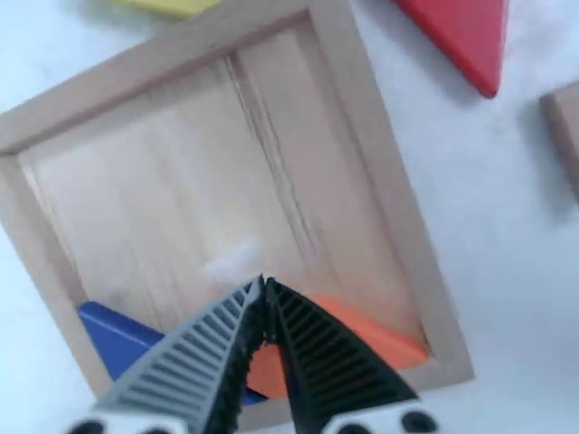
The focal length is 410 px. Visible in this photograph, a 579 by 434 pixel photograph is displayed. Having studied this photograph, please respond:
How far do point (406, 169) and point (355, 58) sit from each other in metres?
0.04

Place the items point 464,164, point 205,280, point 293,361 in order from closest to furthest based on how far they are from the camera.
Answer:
point 293,361 → point 464,164 → point 205,280

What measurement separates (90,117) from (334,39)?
0.09 metres

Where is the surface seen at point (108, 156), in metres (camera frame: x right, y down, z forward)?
(-0.063, -0.022, 0.142)

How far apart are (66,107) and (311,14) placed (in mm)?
89

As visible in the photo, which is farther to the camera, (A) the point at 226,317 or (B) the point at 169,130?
(B) the point at 169,130

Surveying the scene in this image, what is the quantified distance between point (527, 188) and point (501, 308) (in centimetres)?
3.7

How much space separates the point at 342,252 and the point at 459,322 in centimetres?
4.2

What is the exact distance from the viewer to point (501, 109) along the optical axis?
0.11 m

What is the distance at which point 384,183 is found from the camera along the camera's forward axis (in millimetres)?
125

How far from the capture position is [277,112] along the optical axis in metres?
0.13

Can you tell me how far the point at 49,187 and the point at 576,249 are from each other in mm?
174

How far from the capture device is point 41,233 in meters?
0.15

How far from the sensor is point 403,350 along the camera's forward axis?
5.20 inches

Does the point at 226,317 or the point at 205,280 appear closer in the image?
the point at 226,317

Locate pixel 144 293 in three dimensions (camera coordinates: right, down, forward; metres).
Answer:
(-0.054, 0.027, 0.151)

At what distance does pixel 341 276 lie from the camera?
0.13 m

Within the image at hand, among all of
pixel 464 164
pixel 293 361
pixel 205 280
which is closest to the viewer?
pixel 293 361

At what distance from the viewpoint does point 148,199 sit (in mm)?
143

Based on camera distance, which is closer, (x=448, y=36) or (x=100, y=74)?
(x=448, y=36)

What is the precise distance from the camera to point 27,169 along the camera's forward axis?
5.94 inches

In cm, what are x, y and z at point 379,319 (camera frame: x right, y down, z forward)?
(2.9, 3.2, 13.3)

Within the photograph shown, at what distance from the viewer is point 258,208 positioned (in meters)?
0.14
